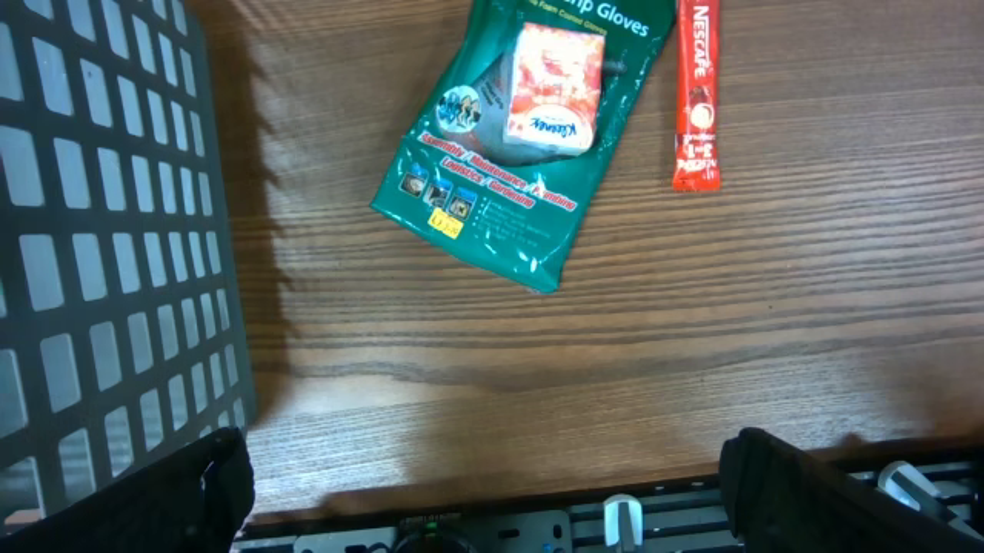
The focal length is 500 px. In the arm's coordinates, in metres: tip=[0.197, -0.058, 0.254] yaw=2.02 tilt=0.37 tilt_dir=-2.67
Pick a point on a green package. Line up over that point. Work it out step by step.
Green package: pixel (511, 140)
Spot straight below the gripper: (494, 293)
Gap right in the picture ≈ 0.010 m
Gap up in the picture ≈ 0.103 m
Picture right, in the arm's axes = (cos(yaw), sin(yaw)) = (cos(2.02), sin(2.02)) = (-0.434, 0.901)
Picture up, in the arm's axes = (-sin(yaw), cos(yaw)) = (-0.901, -0.434)
Move = gap right × picture right + gap up × picture up = 0.010 × (-0.434, 0.901) + 0.103 × (-0.901, -0.434) = (-0.097, -0.036) m
New position = tip + move = (0.197, -0.058) + (-0.097, -0.036) = (0.100, -0.094) m
Distance to move = √((-0.097)² + (-0.036)²) = 0.103 m
Already lined up (within 0.02 m)? 0.103 ≥ 0.02, so no
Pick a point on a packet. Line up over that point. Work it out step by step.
Packet: pixel (698, 174)
Spot straight below the gripper: (494, 293)
Gap right in the picture ≈ 0.140 m
Gap up in the picture ≈ 0.086 m
Picture right, in the arm's axes = (cos(yaw), sin(yaw)) = (cos(2.02), sin(2.02)) = (-0.434, 0.901)
Picture up, in the arm's axes = (-sin(yaw), cos(yaw)) = (-0.901, -0.434)
Move = gap right × picture right + gap up × picture up = 0.140 × (-0.434, 0.901) + 0.086 × (-0.901, -0.434) = (-0.138, 0.089) m
New position = tip + move = (0.197, -0.058) + (-0.138, 0.089) = (0.059, 0.031) m
Distance to move = √((-0.138)² + 0.089²) = 0.164 m
Already lined up (within 0.02 m)? 0.164 ≥ 0.02, so no
